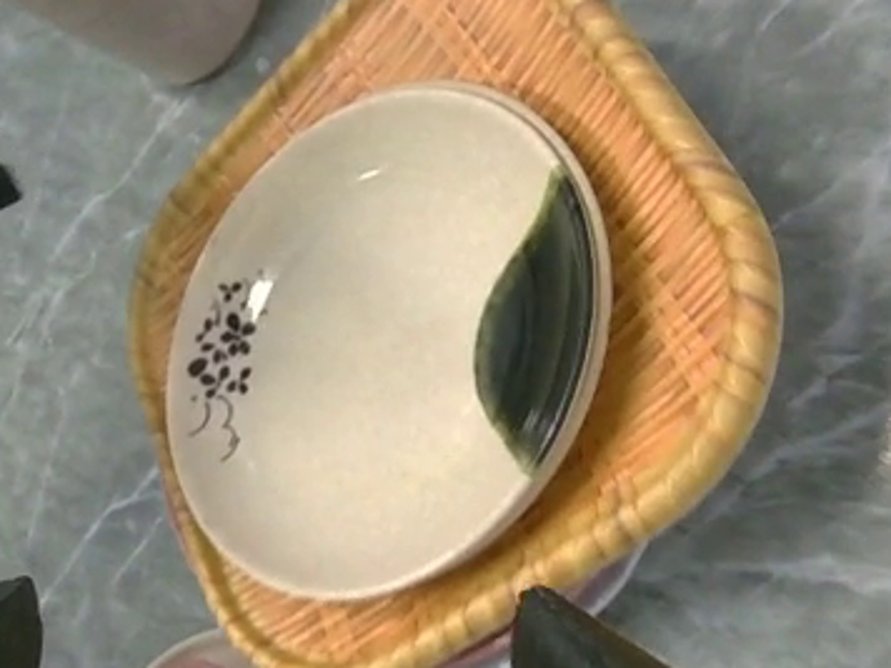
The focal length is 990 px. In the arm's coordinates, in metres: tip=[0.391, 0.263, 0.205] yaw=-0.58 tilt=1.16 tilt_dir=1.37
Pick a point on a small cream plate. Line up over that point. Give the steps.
Small cream plate: pixel (394, 323)
Going straight down, the gripper lands at: (706, 615)
Error right in the image ≈ -0.065 m
Error up in the image ≈ 0.087 m
Image right, in the arm's axes = (cos(yaw), sin(yaw)) = (cos(-0.58), sin(-0.58)) = (0.836, -0.548)
Image up, in the arm's axes = (-sin(yaw), cos(yaw)) = (0.548, 0.836)
Move = error right * image right + error up * image up = -0.065 * (0.836, -0.548) + 0.087 * (0.548, 0.836) = (-0.007, 0.108) m
Goal = tip + move = (0.391, 0.263) + (-0.007, 0.108) = (0.384, 0.371) m
Length of the move = sqrt((-0.007)^2 + 0.108^2) = 0.108 m
Already lined up (within 0.02 m)? 0.108 >= 0.02, so no
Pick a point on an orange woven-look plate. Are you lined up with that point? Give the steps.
Orange woven-look plate: pixel (489, 6)
Going straight down, the gripper lands at: (706, 615)
Error right in the image ≈ -0.029 m
Error up in the image ≈ 0.175 m
Image right, in the arm's axes = (cos(yaw), sin(yaw)) = (cos(-0.58), sin(-0.58)) = (0.836, -0.548)
Image up, in the arm's axes = (-sin(yaw), cos(yaw)) = (0.548, 0.836)
Move = error right * image right + error up * image up = -0.029 * (0.836, -0.548) + 0.175 * (0.548, 0.836) = (0.072, 0.162) m
Goal = tip + move = (0.391, 0.263) + (0.072, 0.162) = (0.463, 0.425) m
Length of the move = sqrt(0.072^2 + 0.162^2) = 0.177 m
Lined up (within 0.02 m)? 0.177 >= 0.02, so no
